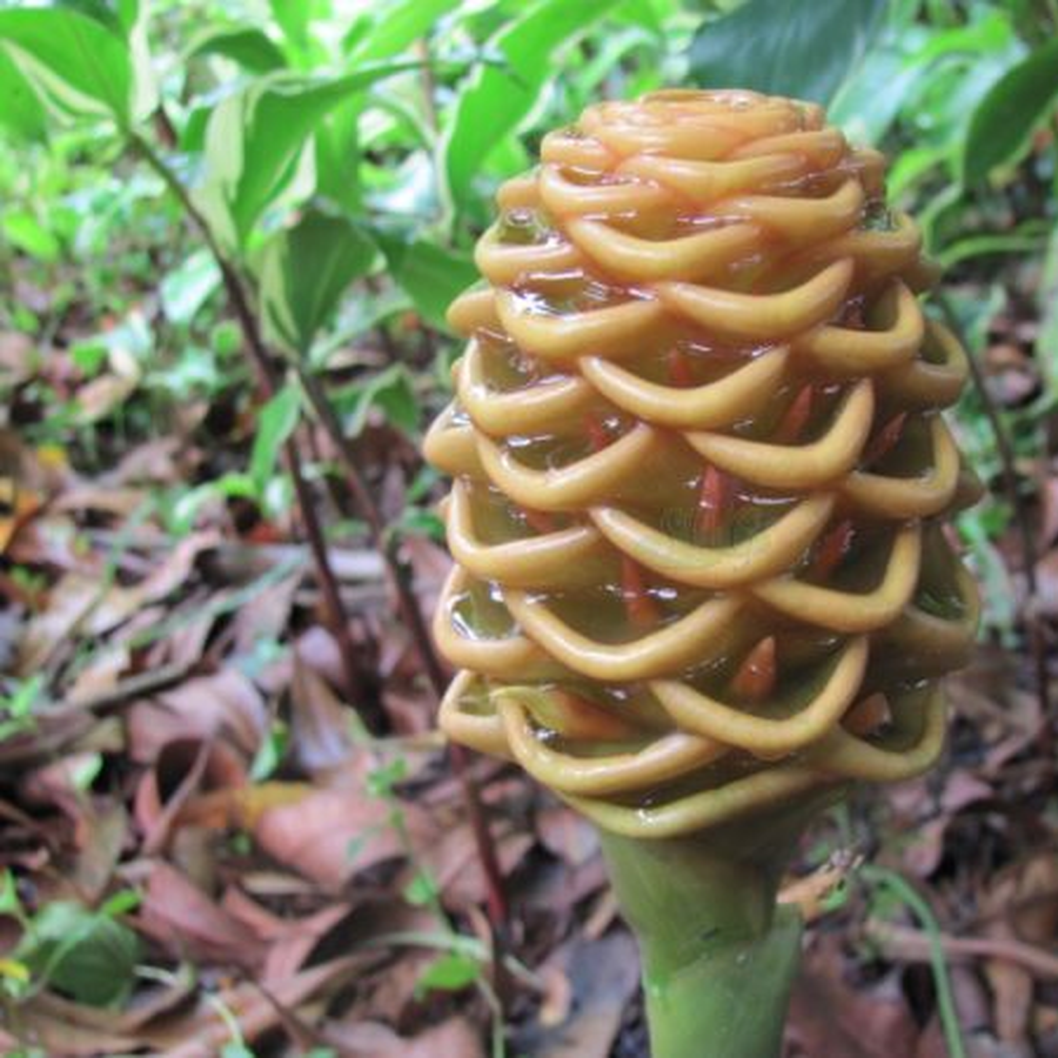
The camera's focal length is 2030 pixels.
Q1. What's the depth to the broad green leaf located at column 266, row 144?
A1. 0.85 metres

